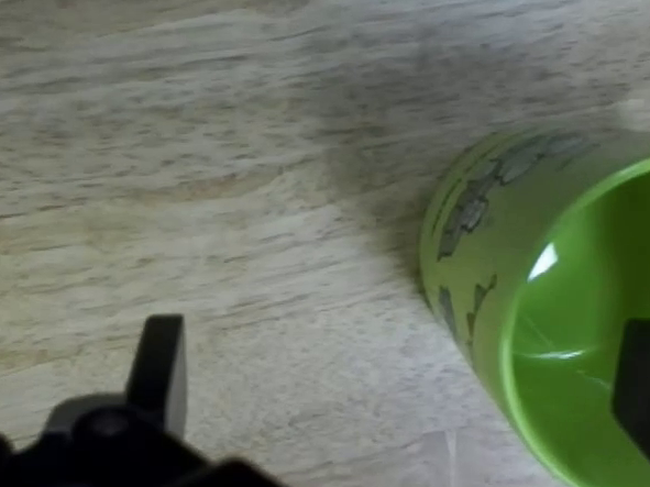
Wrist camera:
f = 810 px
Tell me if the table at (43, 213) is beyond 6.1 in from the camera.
Yep.
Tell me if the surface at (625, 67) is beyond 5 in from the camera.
Yep.
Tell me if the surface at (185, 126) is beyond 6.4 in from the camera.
Yep.
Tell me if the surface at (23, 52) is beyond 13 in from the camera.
Nope.
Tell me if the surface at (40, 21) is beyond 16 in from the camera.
Nope.
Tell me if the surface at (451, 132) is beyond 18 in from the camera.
Nope.
